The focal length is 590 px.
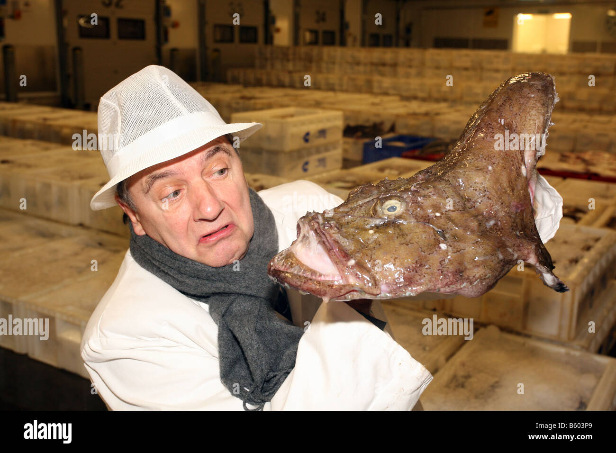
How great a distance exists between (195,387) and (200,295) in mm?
345

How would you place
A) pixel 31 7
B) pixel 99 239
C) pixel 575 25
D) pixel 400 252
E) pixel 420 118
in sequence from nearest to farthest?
pixel 400 252 < pixel 99 239 < pixel 420 118 < pixel 31 7 < pixel 575 25

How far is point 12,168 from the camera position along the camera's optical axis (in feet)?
17.2

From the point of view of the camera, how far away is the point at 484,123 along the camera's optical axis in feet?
4.52

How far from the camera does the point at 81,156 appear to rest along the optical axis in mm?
5871

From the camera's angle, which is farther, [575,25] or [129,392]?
[575,25]

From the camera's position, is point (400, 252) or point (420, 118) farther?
point (420, 118)

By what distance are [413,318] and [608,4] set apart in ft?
71.9

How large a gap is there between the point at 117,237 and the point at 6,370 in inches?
51.5

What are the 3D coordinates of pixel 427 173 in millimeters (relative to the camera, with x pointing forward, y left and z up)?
(1400, -285, 127)

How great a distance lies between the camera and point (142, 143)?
5.71ft

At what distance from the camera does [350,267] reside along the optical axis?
47.1 inches

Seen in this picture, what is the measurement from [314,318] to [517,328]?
2.18 meters

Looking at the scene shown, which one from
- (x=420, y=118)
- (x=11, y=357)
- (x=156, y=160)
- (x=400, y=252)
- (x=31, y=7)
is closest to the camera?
(x=400, y=252)

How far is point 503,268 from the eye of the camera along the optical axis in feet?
4.14

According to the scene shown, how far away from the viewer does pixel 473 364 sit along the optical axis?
124 inches

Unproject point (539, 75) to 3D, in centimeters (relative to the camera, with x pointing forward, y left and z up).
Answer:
(140, -55, 36)

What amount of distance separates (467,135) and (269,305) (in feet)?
3.16

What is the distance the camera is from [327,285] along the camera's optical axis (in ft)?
3.87

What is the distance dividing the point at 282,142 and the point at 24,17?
9594 mm

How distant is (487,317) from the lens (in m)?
3.52

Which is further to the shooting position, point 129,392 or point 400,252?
point 129,392

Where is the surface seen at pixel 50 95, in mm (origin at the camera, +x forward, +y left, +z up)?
(13977, 6136, 3127)
